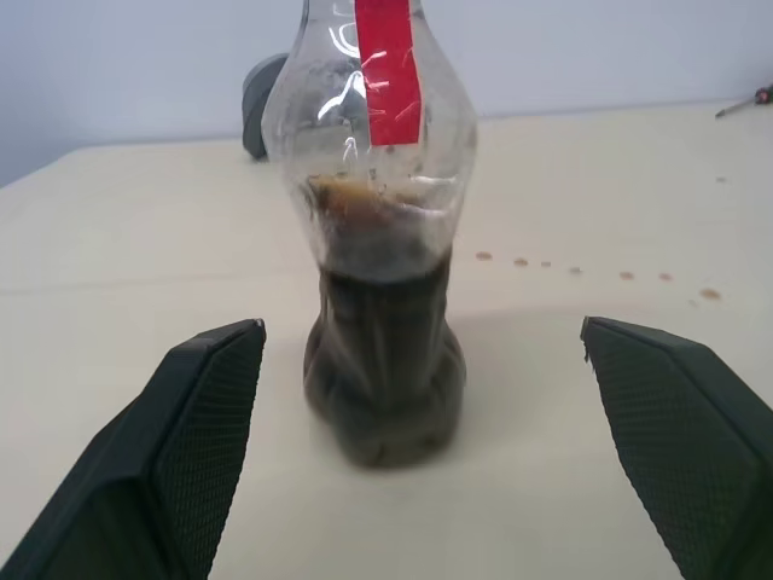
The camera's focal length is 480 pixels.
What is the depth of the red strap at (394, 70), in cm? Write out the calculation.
Real size ≈ 1.2 cm
Edges: (362, 74), (416, 68)
Size in the image = sqrt((416 - 362)^2 + (74 - 68)^2) = 54 px
Distance from the camera = focal length * real size / size in the image = 480 * 1.2 / 54 = 10.7 cm
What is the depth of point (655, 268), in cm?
26.2
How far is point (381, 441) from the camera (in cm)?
15.2
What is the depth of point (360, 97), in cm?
10.8
